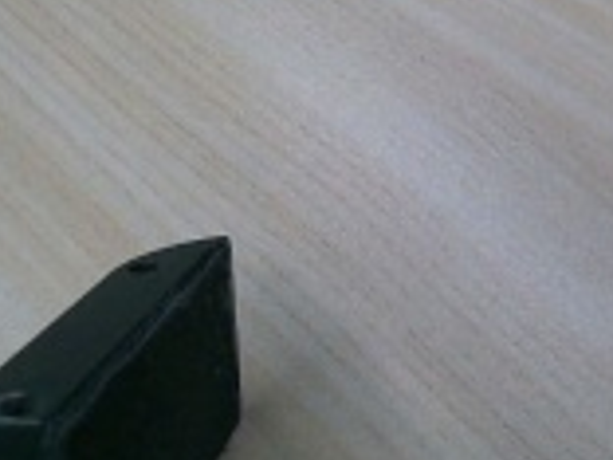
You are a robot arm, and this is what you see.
* **the spot at (17, 249) depth from viewpoint:** 4.9 in
* **the spot at (603, 68) depth from viewpoint:** 4.8 in
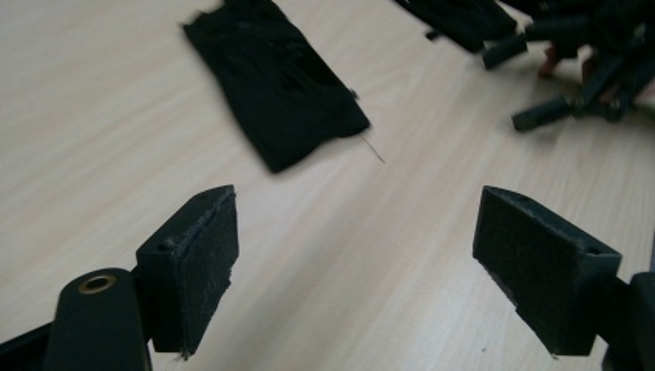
* **the spot at (470, 192) depth from viewpoint:** 10.2 in
* **the spot at (22, 96) depth from viewpoint:** 9.6 in
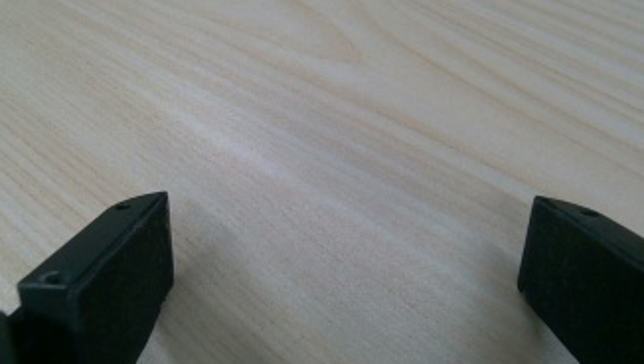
* **the spot at (560, 277) depth from viewpoint:** 3.1 in
* **the spot at (293, 327) depth from viewpoint:** 3.8 in
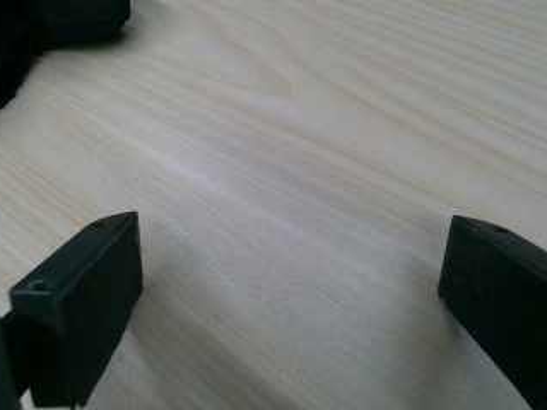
* **the spot at (188, 282) depth from viewpoint:** 4.0 in
* **the spot at (125, 270) depth from viewpoint:** 3.0 in
